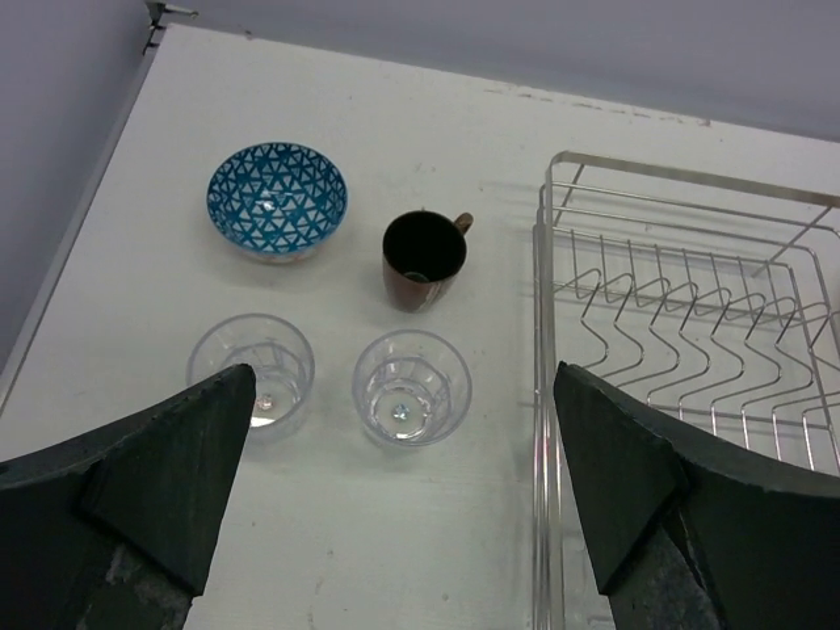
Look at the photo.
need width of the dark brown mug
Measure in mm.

About 65 millimeters.

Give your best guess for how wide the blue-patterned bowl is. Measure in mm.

Best guess: 107 millimeters.

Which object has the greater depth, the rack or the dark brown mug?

It would be the rack.

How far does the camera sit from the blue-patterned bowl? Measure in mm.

I'd estimate 484 millimeters.

